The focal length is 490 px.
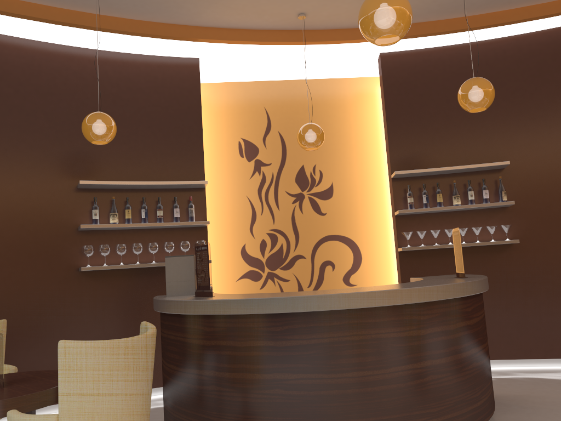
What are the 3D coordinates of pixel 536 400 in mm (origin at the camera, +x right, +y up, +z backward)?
(2213, -1640, -4197)

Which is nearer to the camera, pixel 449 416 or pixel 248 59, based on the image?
pixel 449 416

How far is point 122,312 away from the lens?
5.12 m

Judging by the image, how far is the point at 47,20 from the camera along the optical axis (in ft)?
15.8

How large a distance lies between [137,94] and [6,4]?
4.81ft

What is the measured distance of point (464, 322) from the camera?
3.42m

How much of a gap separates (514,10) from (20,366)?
6390 millimetres

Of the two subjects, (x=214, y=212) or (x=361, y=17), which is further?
(x=214, y=212)

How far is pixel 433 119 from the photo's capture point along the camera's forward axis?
5796mm

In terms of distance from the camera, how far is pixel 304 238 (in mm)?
6373

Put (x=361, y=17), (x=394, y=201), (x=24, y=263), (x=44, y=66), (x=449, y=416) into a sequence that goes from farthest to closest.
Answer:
(x=394, y=201)
(x=44, y=66)
(x=24, y=263)
(x=449, y=416)
(x=361, y=17)

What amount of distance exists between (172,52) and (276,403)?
4.28 meters

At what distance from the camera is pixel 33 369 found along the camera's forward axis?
184 inches

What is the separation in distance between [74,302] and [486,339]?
152 inches

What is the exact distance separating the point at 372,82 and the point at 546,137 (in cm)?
231

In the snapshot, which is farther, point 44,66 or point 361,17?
point 44,66

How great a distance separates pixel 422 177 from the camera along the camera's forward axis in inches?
226

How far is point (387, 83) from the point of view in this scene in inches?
232

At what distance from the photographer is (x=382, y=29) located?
8.61 ft

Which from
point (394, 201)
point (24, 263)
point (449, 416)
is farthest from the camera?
point (394, 201)

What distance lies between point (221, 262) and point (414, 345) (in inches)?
139

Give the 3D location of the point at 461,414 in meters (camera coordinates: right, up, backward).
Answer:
(1.21, -1.37, -3.26)

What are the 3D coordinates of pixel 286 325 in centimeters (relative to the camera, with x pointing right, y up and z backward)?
(4, -73, -309)
